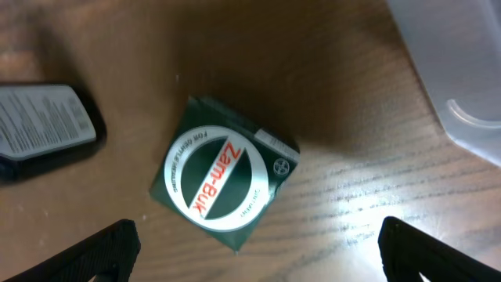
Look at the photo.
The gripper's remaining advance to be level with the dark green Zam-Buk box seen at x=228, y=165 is 3.7 cm.
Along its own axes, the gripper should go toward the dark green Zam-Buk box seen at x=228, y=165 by 1.1 cm left and 0.6 cm up.
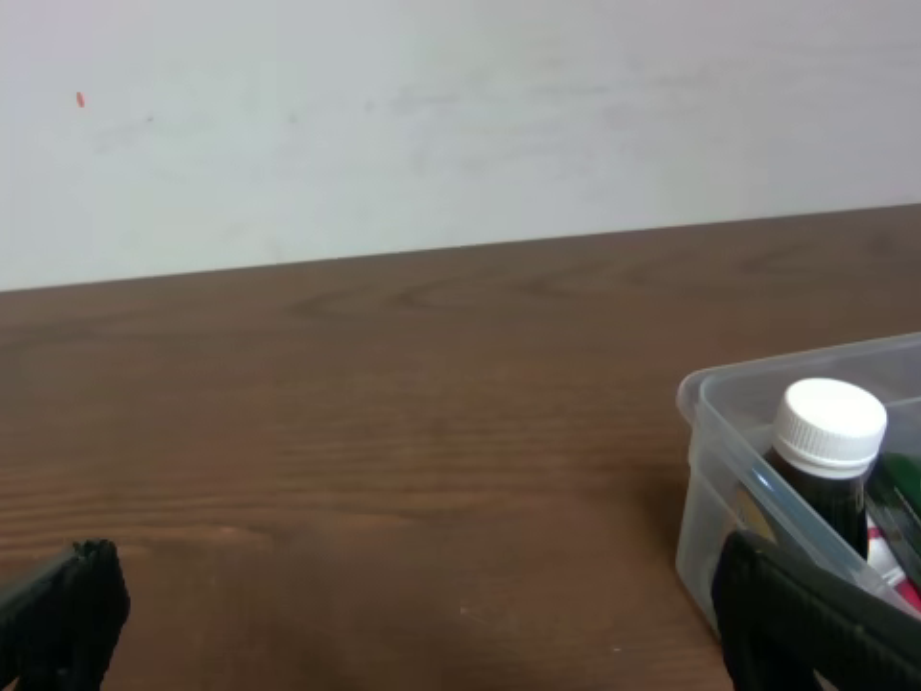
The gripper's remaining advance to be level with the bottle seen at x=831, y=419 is 9.9 cm.
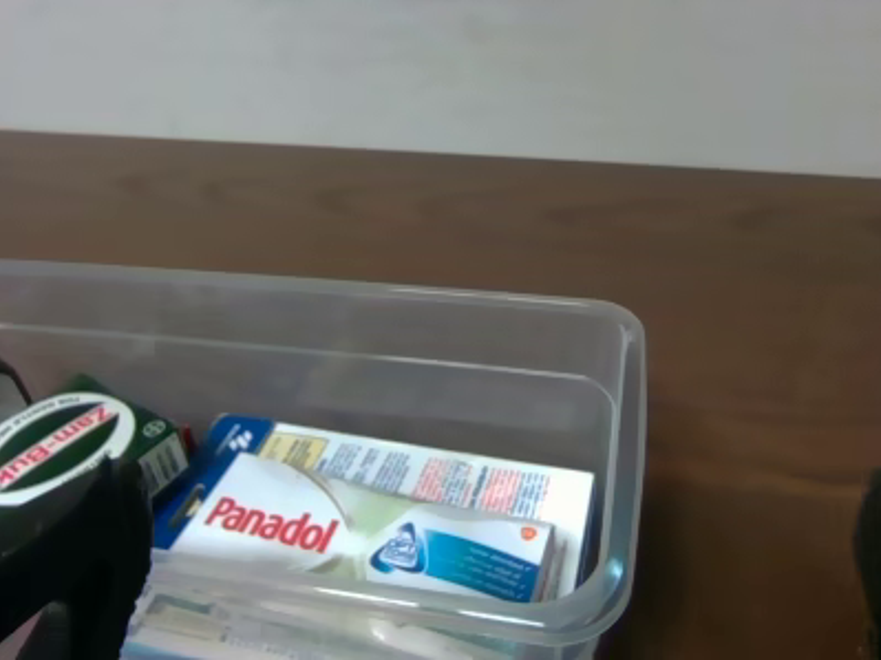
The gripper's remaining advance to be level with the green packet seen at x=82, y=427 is 14.4 cm.
